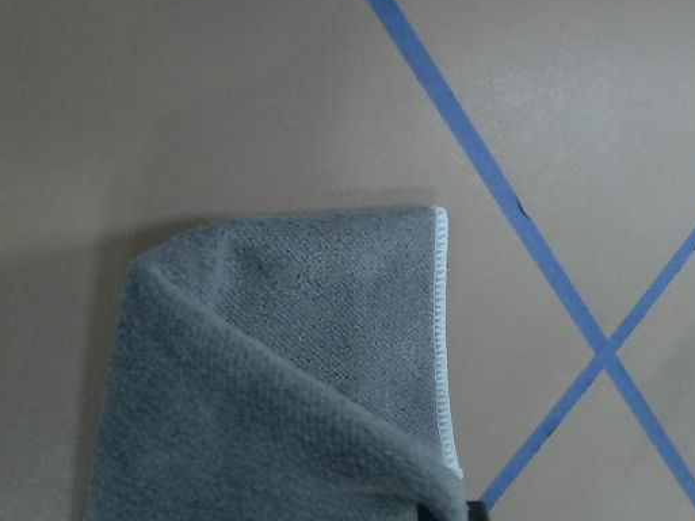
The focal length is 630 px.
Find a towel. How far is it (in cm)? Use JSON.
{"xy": [277, 382], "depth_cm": 19.2}
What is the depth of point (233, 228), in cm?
21.6
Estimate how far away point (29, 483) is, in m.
0.204
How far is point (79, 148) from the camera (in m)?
0.202
